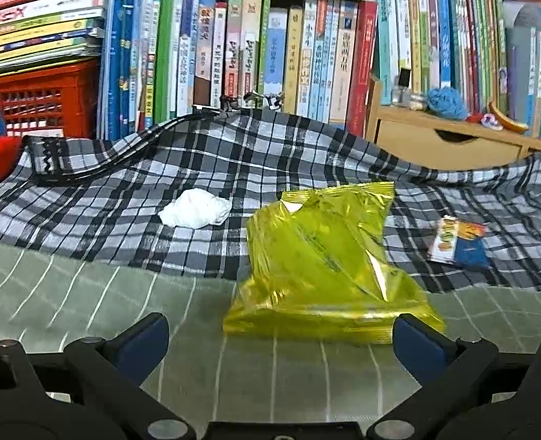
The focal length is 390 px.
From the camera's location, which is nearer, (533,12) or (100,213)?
(100,213)

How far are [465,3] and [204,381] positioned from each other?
59.0cm

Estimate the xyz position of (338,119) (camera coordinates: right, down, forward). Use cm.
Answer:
(9.1, -13.6, 50.8)

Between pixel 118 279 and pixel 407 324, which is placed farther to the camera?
pixel 118 279

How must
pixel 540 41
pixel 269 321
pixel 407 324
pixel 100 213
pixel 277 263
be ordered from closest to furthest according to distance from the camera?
pixel 407 324 < pixel 269 321 < pixel 277 263 < pixel 100 213 < pixel 540 41

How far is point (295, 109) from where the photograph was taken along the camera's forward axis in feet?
1.727

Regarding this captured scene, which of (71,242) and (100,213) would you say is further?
(100,213)

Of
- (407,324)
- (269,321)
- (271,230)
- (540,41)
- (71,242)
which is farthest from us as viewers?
(540,41)

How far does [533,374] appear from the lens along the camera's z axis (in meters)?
0.067

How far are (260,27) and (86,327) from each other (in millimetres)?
414

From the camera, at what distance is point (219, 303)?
26.2 cm

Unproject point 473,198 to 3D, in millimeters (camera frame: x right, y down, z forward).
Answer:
(273, -30, 474)

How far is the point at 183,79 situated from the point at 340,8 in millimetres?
228

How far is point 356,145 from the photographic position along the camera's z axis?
1.575 feet

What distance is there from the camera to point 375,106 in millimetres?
486

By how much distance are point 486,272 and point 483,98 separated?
351 mm

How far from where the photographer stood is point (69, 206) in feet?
1.251

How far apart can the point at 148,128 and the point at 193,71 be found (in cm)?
9.8

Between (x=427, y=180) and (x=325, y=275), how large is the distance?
309 millimetres

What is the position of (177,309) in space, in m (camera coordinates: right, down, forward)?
(-0.063, 0.060, 0.253)

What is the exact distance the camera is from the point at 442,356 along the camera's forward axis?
0.313 feet

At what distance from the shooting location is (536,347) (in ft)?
0.763

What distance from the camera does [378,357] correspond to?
226 millimetres
